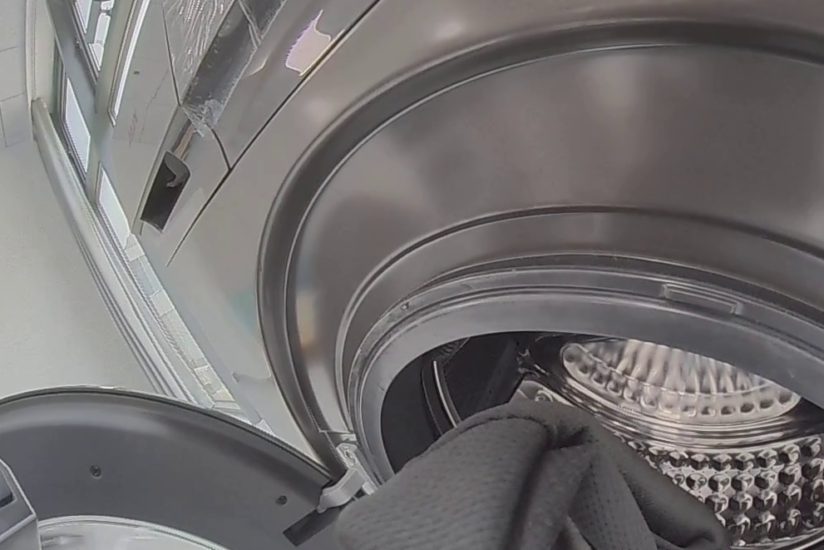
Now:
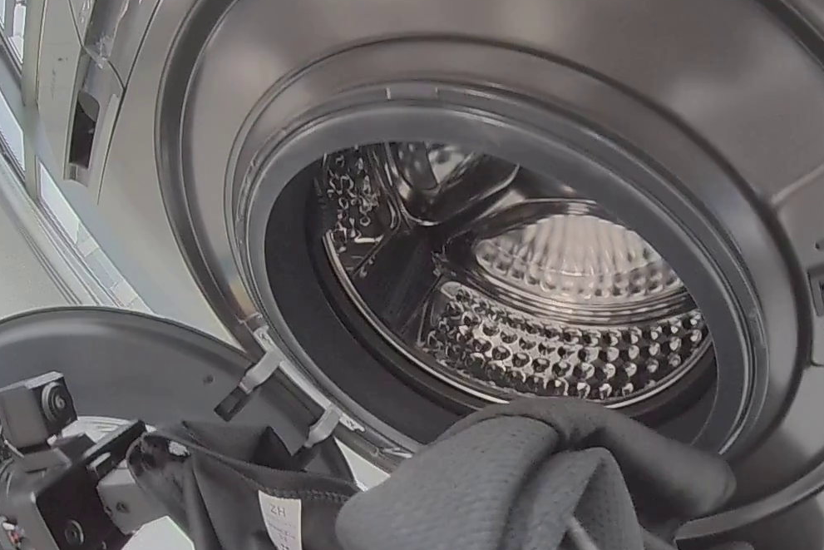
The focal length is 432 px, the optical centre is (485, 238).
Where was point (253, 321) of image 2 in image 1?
[337, 435]
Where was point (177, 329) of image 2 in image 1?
[249, 434]
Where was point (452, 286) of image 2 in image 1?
[530, 385]
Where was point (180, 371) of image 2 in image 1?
[249, 485]
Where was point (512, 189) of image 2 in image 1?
hidden
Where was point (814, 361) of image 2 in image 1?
out of view
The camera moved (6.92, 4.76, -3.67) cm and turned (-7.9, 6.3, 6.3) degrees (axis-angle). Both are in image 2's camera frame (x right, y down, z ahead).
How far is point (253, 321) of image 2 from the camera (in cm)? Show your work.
Match in image 1: (337, 435)
Lens distortion: too large to triangulate
Estimated depth ≈ 33.0 cm
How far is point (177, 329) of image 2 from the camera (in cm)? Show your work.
Match in image 1: (249, 434)
Lens distortion: too large to triangulate
Estimated depth ≈ 30.2 cm
